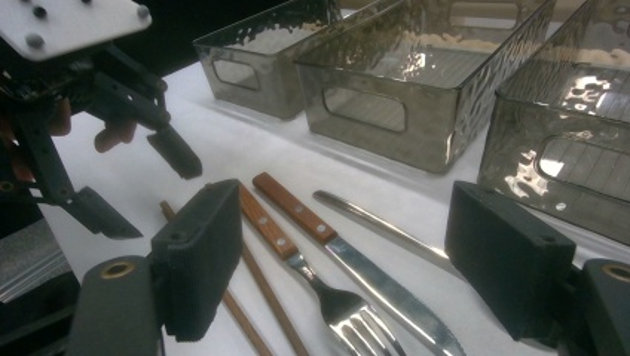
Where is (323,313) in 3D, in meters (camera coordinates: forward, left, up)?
(0.181, -0.005, -0.076)

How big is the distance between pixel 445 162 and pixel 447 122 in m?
0.037

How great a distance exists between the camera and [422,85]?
0.220 m

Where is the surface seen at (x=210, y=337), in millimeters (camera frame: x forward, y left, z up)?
(189, 61, -94)

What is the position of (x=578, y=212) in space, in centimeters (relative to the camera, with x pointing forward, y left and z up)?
(19.7, -16.2, -2.1)

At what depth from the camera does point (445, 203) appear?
0.781 feet

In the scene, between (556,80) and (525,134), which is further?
(556,80)

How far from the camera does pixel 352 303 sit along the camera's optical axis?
0.174m

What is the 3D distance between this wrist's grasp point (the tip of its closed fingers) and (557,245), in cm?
6.3

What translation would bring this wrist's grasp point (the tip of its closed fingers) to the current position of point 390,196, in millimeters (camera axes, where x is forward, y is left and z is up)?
(141, -50, -8)

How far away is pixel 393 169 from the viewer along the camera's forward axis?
0.908ft

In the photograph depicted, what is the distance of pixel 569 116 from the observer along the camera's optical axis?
0.557 ft

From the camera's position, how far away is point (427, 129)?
0.786 ft

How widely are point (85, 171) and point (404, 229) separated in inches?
13.43

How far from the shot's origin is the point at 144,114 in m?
0.213

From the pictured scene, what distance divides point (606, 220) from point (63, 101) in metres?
0.329

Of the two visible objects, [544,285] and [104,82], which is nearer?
[544,285]

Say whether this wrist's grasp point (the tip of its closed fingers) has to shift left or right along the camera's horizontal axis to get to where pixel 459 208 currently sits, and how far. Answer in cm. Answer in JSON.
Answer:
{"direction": "right", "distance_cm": 3.4}

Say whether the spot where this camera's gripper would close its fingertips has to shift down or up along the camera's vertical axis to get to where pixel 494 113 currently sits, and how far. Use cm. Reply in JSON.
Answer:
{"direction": "up", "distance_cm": 4.7}

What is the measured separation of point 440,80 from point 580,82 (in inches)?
5.42

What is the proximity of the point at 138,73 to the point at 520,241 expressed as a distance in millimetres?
231

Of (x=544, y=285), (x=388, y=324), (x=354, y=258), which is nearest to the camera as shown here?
(x=544, y=285)

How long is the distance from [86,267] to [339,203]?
0.199 meters

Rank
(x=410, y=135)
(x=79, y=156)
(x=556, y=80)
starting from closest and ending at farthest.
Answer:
(x=410, y=135) → (x=556, y=80) → (x=79, y=156)

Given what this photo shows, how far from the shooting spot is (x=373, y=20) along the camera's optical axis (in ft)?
1.223

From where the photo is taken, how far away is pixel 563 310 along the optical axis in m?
0.066
